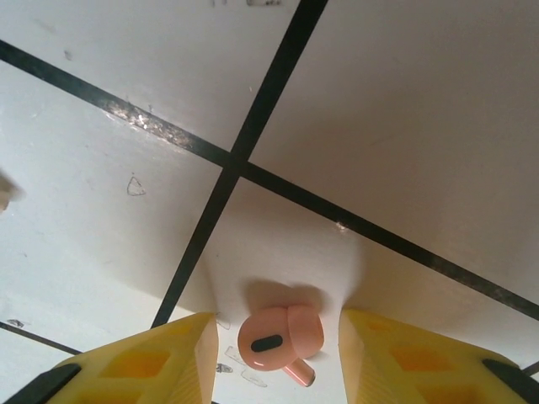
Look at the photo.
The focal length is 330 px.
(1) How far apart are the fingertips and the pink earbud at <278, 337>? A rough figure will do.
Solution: 1 cm
